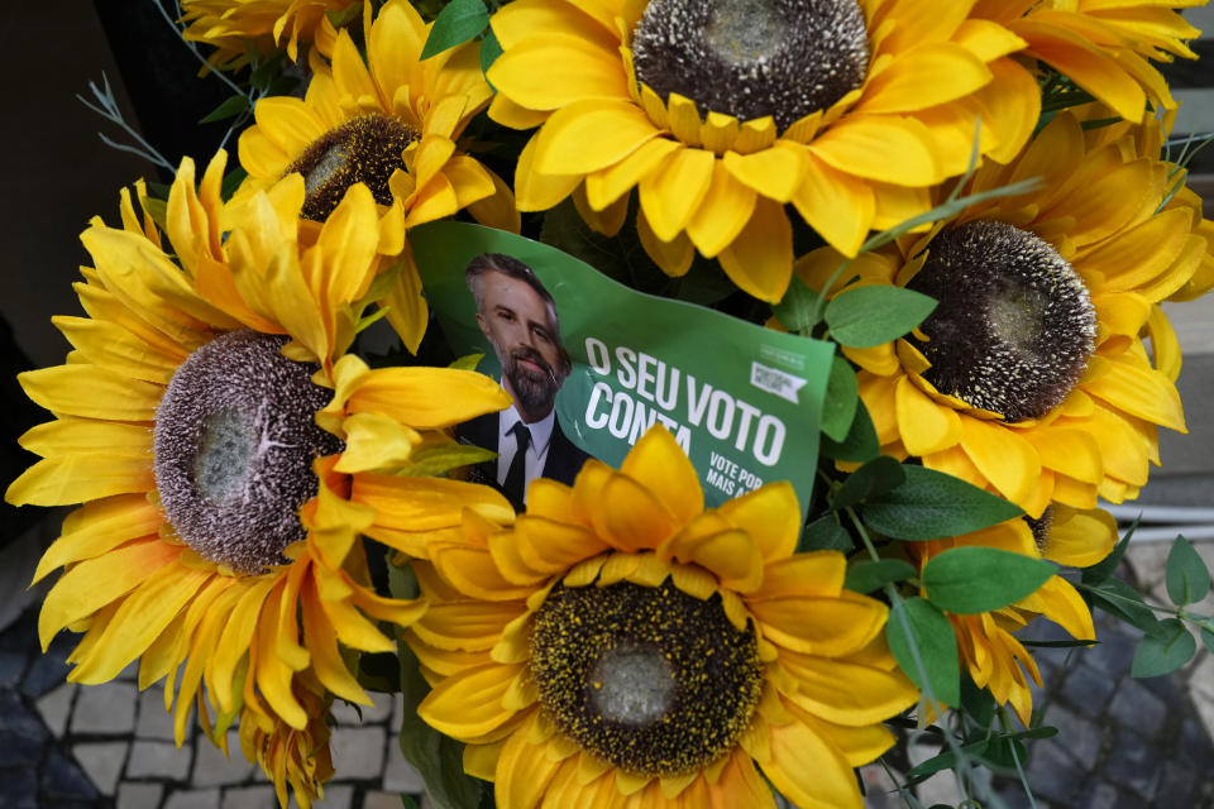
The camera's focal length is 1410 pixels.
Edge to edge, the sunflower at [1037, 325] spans 192 mm.
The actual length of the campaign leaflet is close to 196 mm.
